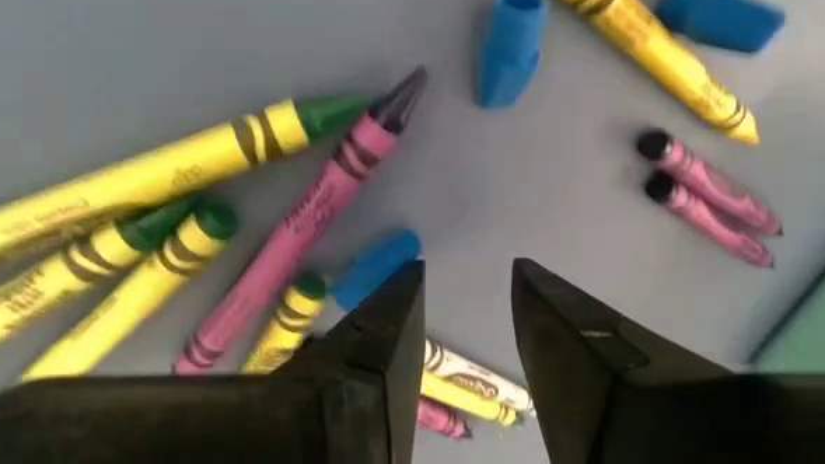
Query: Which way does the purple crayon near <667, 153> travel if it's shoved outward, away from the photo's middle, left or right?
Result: right
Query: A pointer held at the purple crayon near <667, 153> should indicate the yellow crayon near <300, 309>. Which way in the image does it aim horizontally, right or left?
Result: left
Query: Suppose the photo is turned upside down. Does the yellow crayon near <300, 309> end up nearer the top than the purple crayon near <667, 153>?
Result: yes
